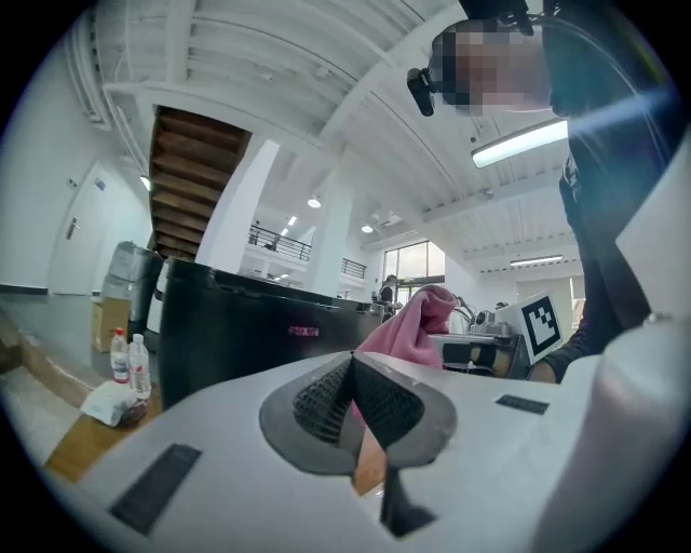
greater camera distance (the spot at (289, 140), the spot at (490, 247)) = the spot at (490, 247)
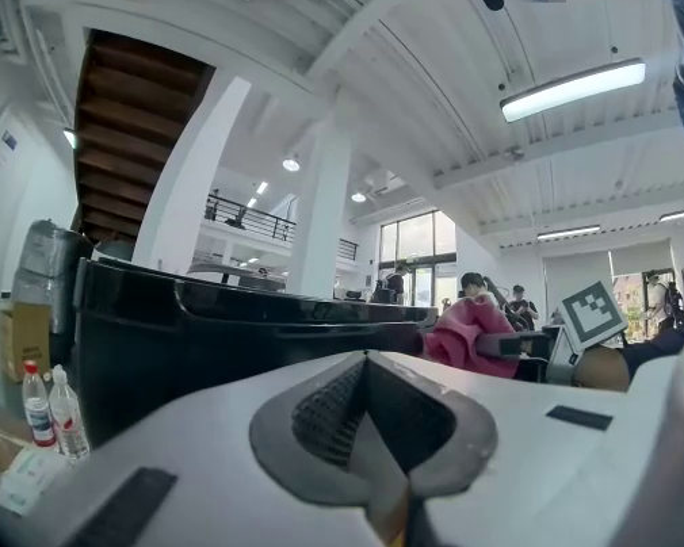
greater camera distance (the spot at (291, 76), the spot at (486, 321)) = the spot at (291, 76)
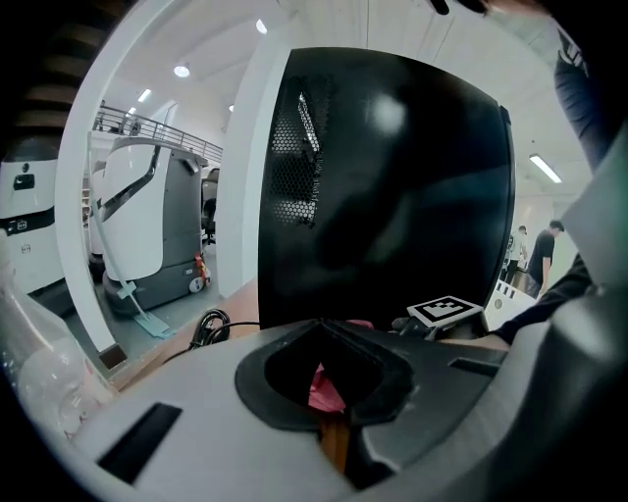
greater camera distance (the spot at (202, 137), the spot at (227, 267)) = the spot at (202, 137)
